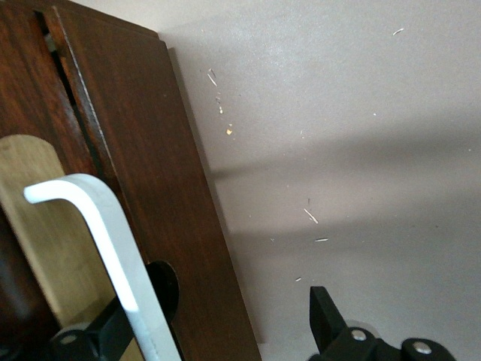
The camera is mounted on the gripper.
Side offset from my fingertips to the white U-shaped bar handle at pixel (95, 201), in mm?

Left by 45 mm

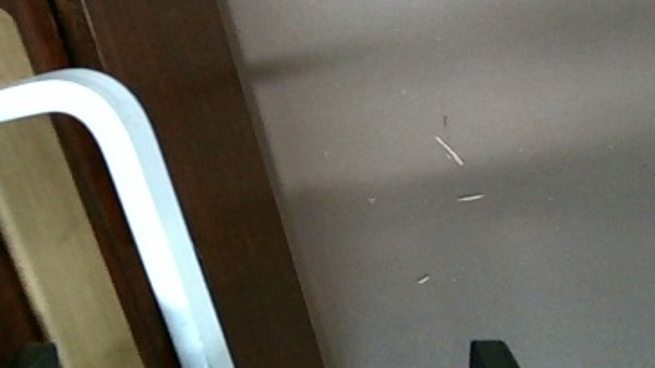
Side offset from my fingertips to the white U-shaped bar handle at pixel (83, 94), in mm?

Left by 39 mm

